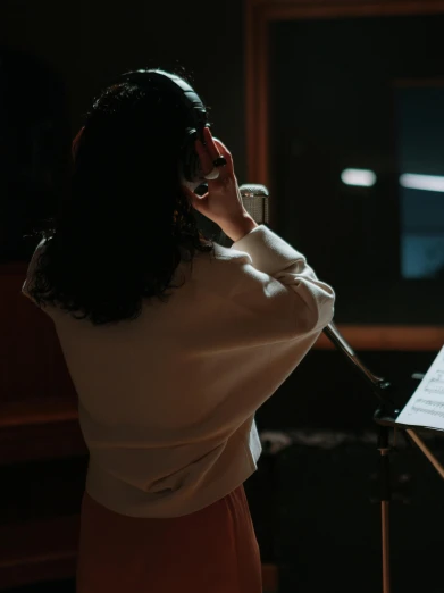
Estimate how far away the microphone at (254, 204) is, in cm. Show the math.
Edges: (257, 183), (257, 223)
True size parallel to the image plane ~ 7.7 cm
Size in the image = 223 - 183 = 40 px
Focal length ~ 890 px
Depth = focal length * true size / size in the image = 890 * 7.7 / 40 = 171.3 cm
